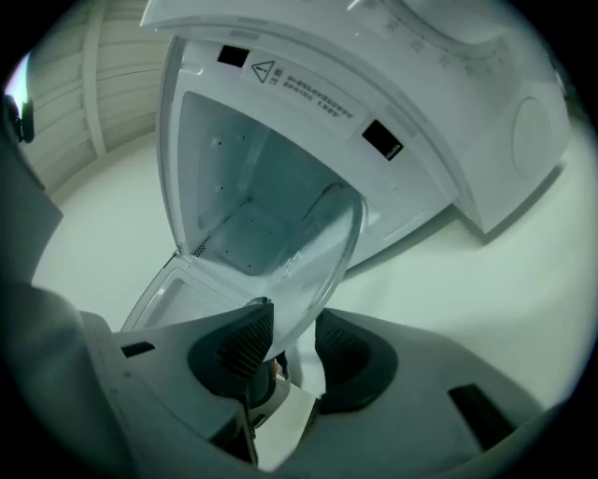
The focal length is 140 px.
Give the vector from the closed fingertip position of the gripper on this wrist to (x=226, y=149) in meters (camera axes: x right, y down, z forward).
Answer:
(-0.113, -0.203, 0.096)

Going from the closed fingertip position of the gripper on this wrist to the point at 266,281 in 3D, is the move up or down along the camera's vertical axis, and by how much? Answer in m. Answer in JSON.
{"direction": "down", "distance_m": 0.044}

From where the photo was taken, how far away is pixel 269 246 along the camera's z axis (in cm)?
39.0

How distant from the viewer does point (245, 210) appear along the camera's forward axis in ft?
1.32

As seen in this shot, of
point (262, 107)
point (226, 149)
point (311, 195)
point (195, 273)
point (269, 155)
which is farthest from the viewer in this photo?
point (311, 195)

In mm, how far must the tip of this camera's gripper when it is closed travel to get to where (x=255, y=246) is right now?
286

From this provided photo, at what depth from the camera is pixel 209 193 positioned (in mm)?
232

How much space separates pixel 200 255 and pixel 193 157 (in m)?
0.21

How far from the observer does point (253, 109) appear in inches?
2.68

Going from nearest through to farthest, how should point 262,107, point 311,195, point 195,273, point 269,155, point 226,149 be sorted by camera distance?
point 262,107 → point 226,149 → point 195,273 → point 269,155 → point 311,195

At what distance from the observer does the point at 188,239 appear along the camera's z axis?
219 millimetres

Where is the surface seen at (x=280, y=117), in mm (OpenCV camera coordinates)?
(-10, -71, 68)

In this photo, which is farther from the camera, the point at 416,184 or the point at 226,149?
the point at 226,149

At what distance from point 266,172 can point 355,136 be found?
1.098 feet

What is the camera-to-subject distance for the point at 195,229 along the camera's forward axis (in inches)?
9.07

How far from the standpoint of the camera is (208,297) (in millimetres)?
243

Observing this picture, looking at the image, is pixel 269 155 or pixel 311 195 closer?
pixel 269 155

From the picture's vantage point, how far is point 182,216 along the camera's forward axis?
170 millimetres

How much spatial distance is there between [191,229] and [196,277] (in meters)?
0.10

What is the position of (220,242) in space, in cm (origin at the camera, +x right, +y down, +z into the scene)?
(-18.3, 1.3, 31.7)

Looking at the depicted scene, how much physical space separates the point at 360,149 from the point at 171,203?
226 mm

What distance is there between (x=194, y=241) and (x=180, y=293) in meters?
0.11

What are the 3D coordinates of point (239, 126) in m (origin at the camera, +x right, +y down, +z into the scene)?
(-0.096, -0.184, 0.191)

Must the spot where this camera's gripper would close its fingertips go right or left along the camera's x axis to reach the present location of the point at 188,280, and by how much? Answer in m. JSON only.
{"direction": "left", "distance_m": 0.211}

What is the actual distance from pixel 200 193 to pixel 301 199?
0.26 meters

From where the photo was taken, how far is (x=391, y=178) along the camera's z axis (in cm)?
7.2

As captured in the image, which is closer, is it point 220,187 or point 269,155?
point 220,187
